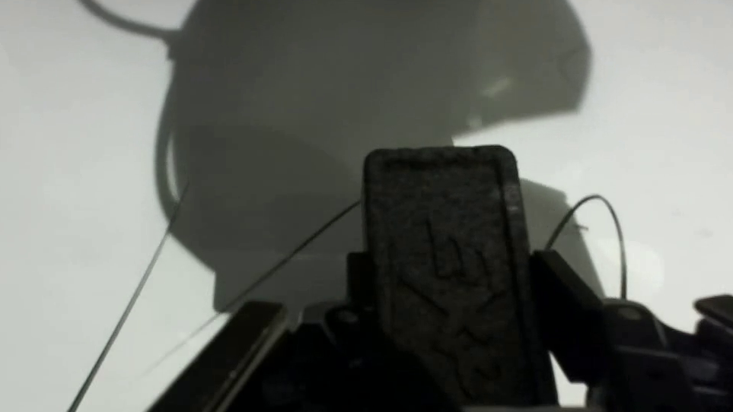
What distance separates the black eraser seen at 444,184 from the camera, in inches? approximately 7.1in
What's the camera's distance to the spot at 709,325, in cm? approximately 11.9cm
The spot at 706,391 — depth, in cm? approximately 11.5cm
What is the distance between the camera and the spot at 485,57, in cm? approximately 36.3cm
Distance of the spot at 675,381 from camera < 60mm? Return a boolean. false
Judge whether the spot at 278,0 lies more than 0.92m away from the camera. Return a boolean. false
